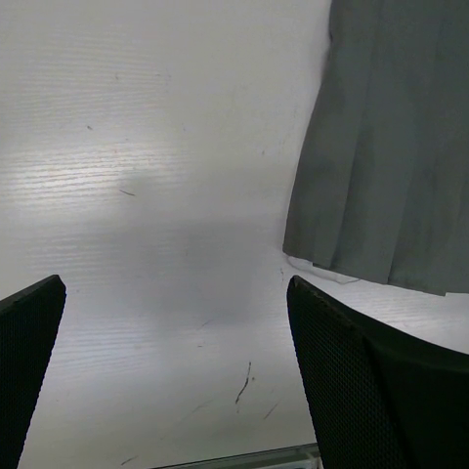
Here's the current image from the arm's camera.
To grasp the fabric at (396, 199), the jaws have to slide right.
Looking through the camera, the fabric at (396, 199) is about 32.4 centimeters away.
